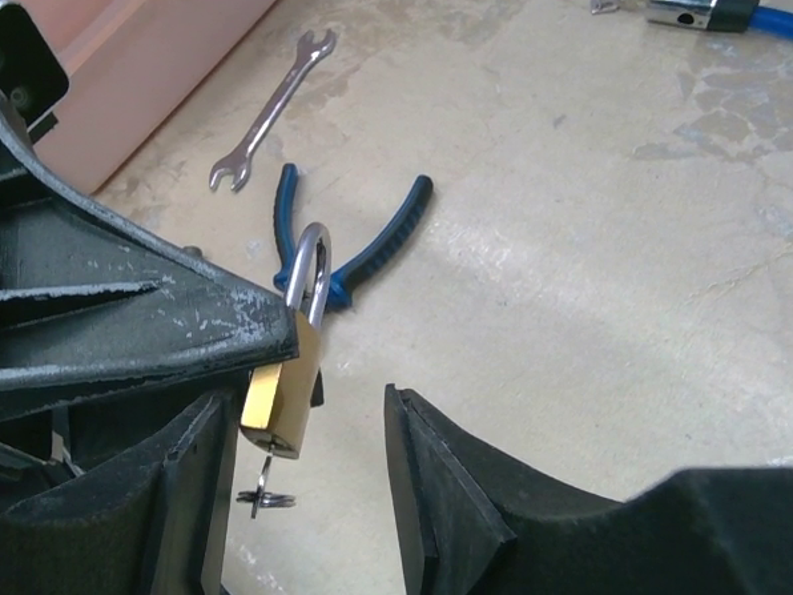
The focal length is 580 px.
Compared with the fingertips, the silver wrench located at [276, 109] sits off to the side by 1.3 in left.
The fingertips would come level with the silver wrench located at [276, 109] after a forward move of 14.2 in.
